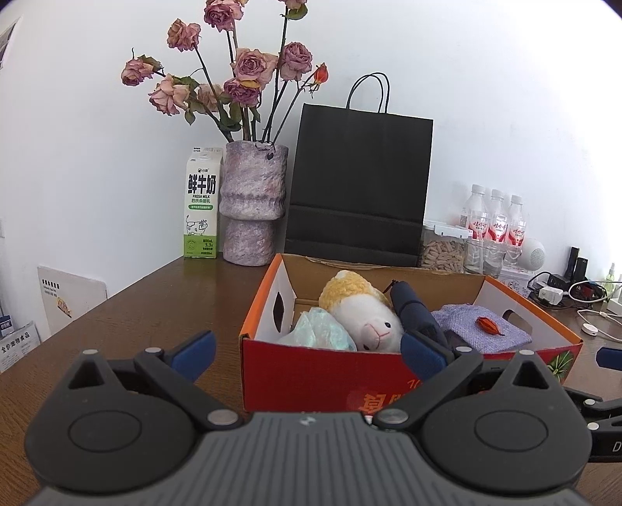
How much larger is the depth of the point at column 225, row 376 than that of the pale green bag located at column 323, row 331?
38 mm
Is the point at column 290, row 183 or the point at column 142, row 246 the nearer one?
The point at column 290, row 183
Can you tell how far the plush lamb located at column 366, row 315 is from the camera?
254 mm
